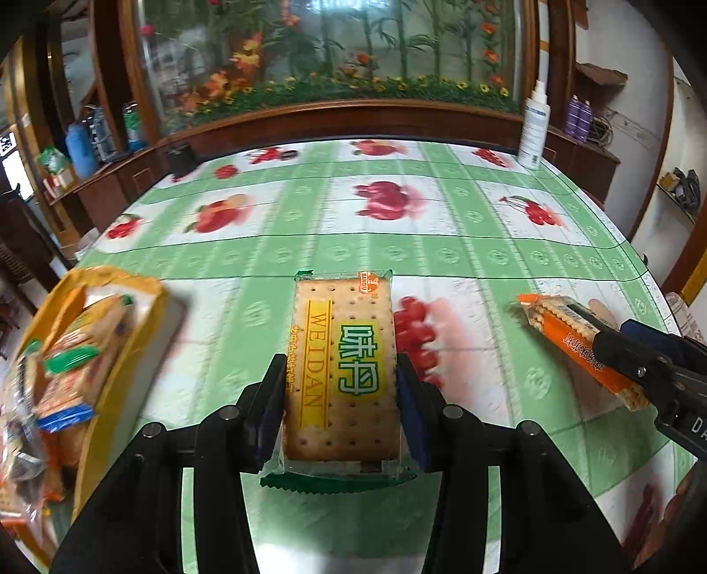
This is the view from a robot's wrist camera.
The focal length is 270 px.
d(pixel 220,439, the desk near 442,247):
23 cm
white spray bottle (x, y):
535,128
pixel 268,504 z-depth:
11 cm
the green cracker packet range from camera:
11 cm
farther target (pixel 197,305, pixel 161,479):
pixel 197,305
